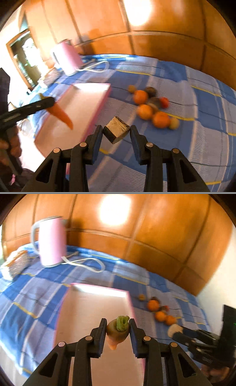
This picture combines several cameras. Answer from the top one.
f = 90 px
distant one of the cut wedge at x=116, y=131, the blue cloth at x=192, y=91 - The blue cloth.
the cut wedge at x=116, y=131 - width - 31 millimeters.
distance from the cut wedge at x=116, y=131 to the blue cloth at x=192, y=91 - 271 millimeters.
